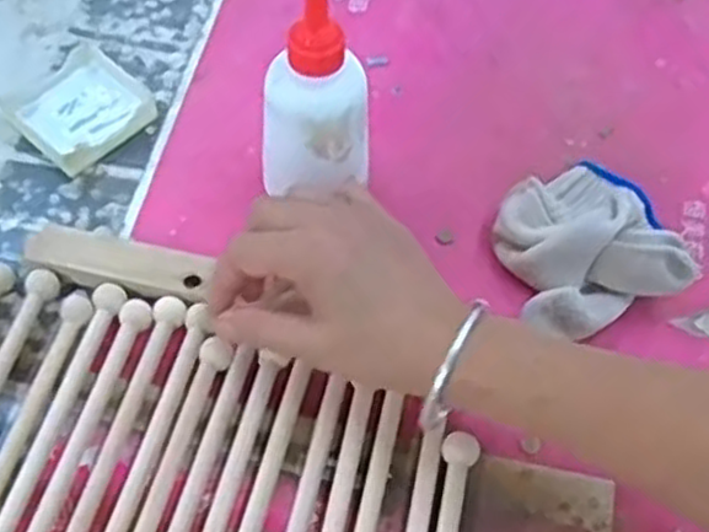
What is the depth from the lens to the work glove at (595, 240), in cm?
49.5
